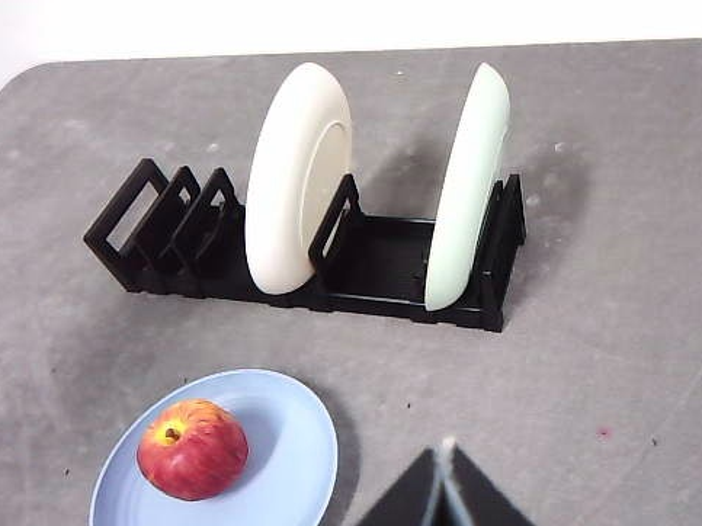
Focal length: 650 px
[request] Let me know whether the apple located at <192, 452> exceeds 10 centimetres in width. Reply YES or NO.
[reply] NO.
